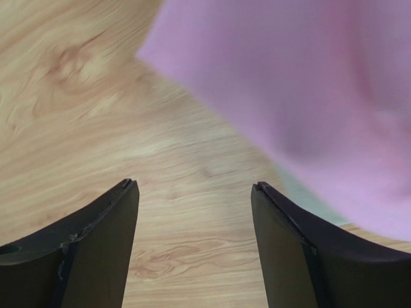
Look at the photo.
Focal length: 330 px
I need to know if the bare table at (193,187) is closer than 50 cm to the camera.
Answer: Yes
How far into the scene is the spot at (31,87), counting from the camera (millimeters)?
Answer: 245 mm
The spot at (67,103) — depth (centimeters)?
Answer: 24.4 cm
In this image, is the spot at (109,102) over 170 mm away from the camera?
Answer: Yes
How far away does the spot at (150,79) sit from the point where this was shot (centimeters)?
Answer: 21.6 cm
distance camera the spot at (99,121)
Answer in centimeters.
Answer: 24.4 cm
